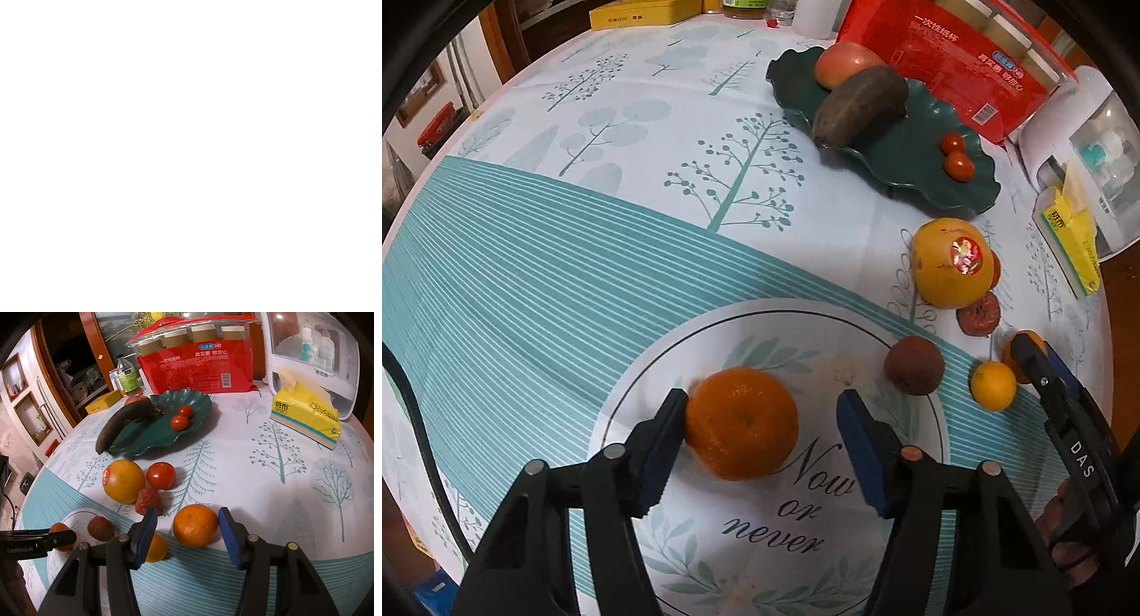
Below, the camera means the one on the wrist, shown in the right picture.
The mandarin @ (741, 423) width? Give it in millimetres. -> 43
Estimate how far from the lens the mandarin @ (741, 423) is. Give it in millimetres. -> 98
